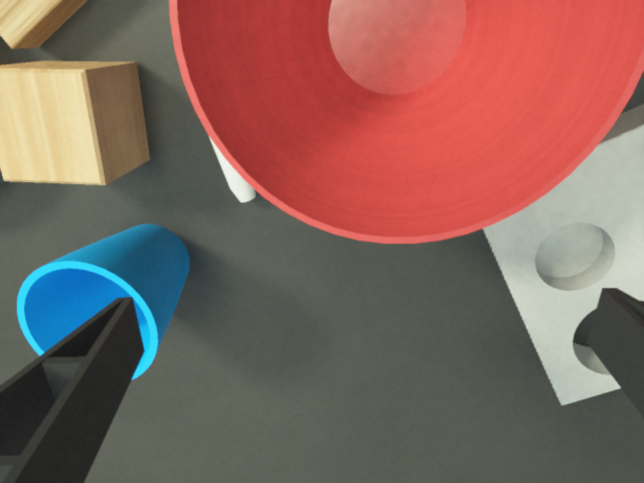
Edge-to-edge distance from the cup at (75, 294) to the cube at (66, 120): 2.4 cm
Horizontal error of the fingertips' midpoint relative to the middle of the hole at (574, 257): 8.4 cm
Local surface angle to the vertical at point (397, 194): 27 deg
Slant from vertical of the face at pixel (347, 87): 36 deg
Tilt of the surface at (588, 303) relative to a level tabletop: 0 deg
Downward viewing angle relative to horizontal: 65 deg
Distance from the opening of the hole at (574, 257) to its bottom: 1.2 cm
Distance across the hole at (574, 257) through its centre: 3.0 cm
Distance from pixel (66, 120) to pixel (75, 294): 7.8 cm
